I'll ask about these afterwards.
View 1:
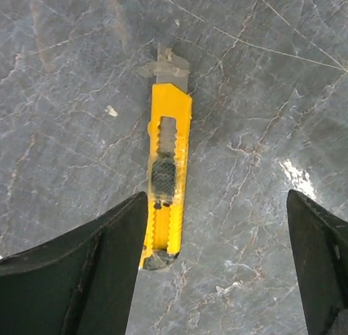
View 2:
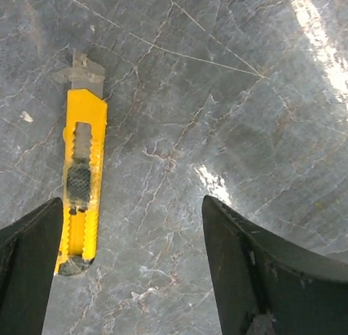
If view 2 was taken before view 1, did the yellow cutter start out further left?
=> yes
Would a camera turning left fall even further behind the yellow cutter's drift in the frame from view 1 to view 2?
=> no
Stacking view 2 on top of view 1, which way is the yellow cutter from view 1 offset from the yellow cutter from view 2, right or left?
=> right
